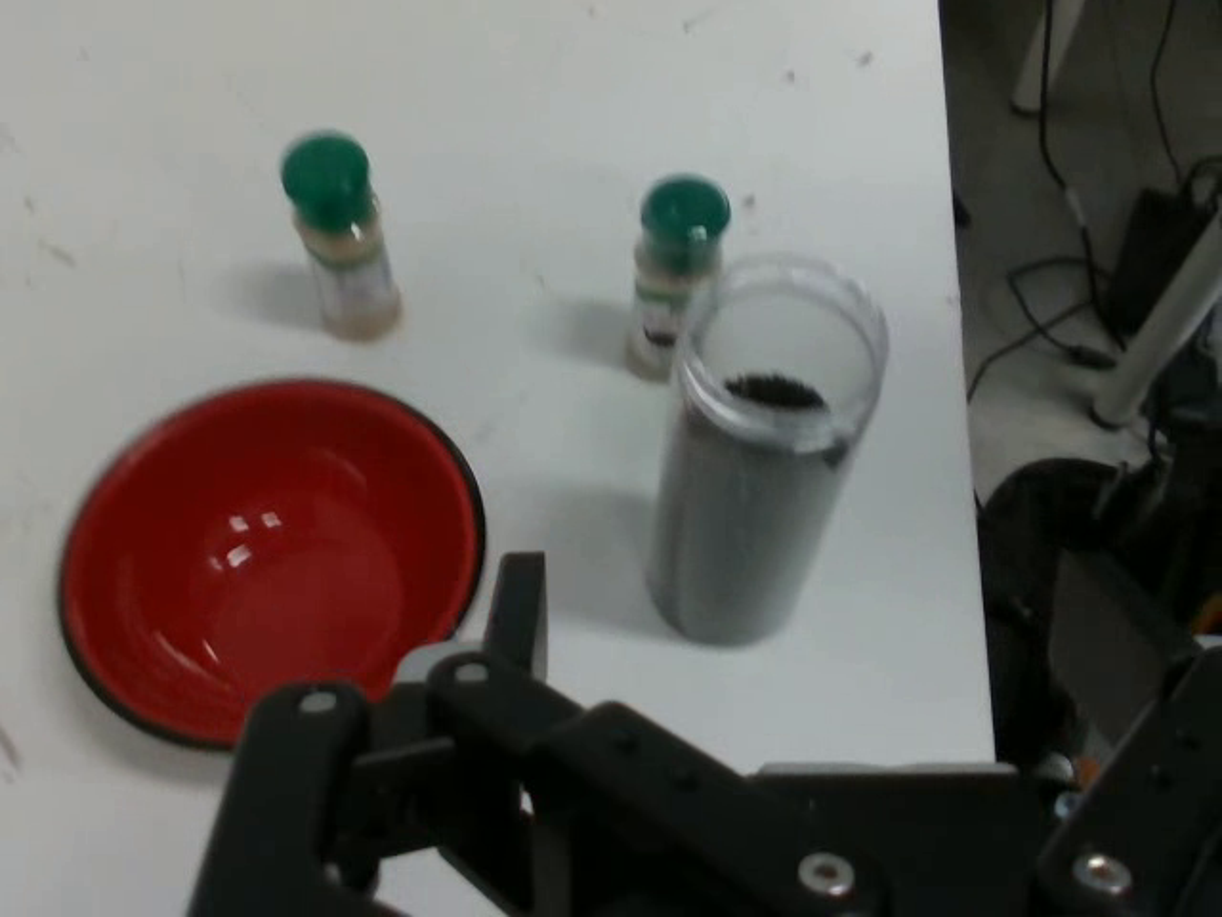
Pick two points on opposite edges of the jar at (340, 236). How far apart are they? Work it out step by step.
Physical span ≈ 3.3 cm
Edges: (305, 245), (381, 227)
Span in the image = sqrt((381 - 305)^2 + (245 - 227)^2) = 78 px
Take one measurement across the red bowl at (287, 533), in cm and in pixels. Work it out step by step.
Physical span ≈ 15.5 cm
Edges: (62, 623), (476, 488)
Span in the image = sqrt((476 - 62)^2 + (623 - 488)^2) = 435 px
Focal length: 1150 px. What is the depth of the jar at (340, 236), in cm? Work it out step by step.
Distance = focal length * physical span / span in the image = 1150 * 3.3 / 78 = 48.7 cm
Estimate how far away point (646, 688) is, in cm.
46.7
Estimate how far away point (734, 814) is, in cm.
10.3
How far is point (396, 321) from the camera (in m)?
0.560
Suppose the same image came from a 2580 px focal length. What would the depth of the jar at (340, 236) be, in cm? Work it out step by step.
Distance = focal length * physical span / span in the image = 2580 * 3.3 / 78 = 109.2 cm
